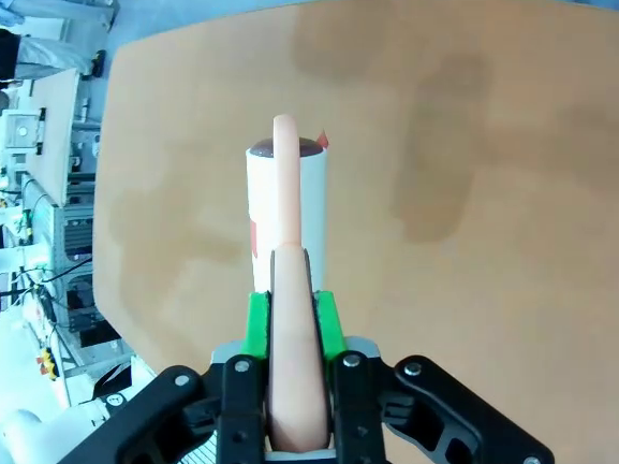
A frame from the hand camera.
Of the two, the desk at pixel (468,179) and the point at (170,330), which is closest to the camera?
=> desk at pixel (468,179)
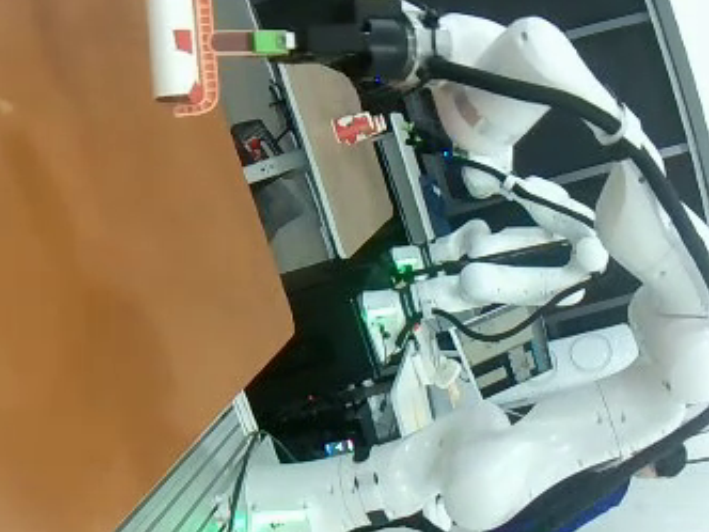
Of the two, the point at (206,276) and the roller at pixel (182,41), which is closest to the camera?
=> roller at pixel (182,41)
